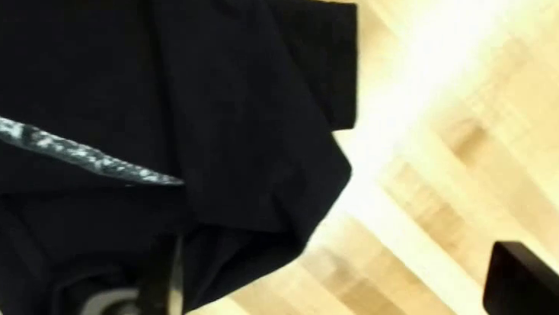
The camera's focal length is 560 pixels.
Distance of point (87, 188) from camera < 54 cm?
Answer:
Yes
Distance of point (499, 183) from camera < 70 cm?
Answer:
Yes
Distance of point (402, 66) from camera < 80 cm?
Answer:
Yes
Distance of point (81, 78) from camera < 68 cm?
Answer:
Yes
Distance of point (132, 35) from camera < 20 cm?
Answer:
No
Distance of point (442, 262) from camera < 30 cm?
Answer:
No
